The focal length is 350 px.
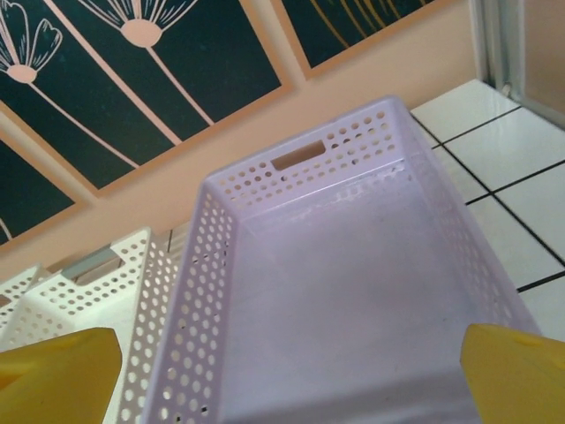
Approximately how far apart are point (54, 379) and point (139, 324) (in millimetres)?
280

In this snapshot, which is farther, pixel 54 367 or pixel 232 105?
pixel 232 105

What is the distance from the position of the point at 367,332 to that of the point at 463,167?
210 mm

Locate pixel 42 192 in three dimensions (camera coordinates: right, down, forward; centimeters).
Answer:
(-34.7, -3.4, 50.0)

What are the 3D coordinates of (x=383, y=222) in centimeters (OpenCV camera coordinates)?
(10.6, 0.7, 36.6)

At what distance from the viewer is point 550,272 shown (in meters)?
0.263

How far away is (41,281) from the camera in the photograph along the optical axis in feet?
1.483

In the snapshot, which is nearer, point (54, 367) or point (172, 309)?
point (54, 367)

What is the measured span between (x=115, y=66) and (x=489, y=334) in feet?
1.524

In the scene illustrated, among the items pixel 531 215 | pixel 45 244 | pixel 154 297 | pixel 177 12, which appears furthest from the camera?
pixel 45 244

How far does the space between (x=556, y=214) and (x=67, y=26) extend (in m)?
0.521

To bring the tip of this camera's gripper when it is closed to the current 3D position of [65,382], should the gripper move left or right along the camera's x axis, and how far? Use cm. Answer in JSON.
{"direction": "left", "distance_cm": 4.7}

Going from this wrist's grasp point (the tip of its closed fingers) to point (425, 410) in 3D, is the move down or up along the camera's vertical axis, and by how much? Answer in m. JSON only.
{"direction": "down", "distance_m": 0.100}

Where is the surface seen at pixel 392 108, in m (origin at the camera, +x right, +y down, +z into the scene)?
(0.120, -0.117, 0.378)

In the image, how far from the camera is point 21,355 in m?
0.075

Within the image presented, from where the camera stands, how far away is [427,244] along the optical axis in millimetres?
324

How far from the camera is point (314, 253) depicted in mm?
381

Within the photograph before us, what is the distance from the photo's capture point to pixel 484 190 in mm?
341

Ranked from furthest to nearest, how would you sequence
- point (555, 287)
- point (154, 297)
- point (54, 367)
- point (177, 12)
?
1. point (177, 12)
2. point (154, 297)
3. point (555, 287)
4. point (54, 367)

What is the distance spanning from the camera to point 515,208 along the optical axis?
1.024 ft

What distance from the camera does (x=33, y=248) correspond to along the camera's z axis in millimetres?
557

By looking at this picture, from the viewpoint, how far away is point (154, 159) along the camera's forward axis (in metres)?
0.495

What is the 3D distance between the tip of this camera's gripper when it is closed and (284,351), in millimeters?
241

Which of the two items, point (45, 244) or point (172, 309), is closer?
point (172, 309)

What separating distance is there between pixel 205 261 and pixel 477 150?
1.051 ft

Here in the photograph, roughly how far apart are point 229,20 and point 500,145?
0.333 m

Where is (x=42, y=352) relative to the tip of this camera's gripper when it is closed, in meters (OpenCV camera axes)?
(-0.055, -0.004, -0.017)
